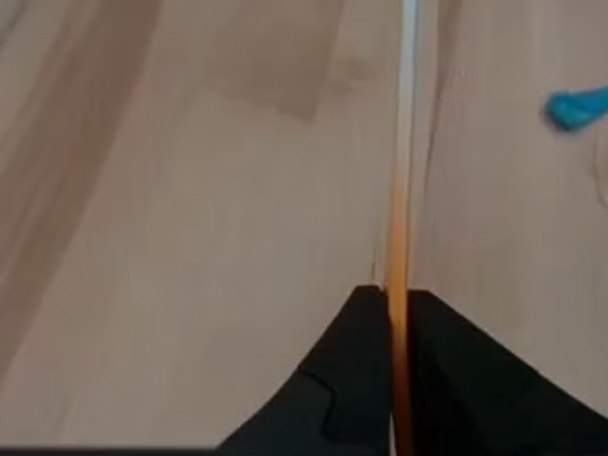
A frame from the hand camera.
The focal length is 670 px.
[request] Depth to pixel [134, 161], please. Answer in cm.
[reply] Pixel [134, 161] sits about 22.9 cm away.
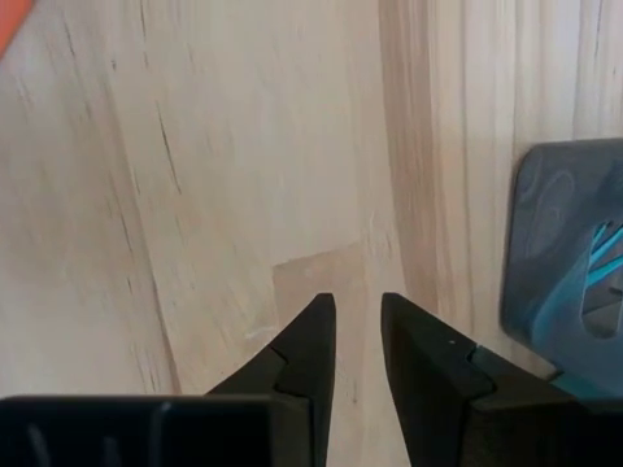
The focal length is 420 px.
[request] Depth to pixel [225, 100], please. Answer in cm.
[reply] Pixel [225, 100] sits about 15.8 cm away.
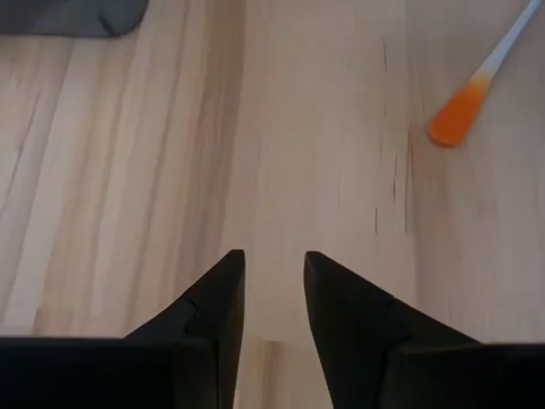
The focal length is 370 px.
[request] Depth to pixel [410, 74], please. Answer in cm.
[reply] Pixel [410, 74] sits about 24.6 cm away.
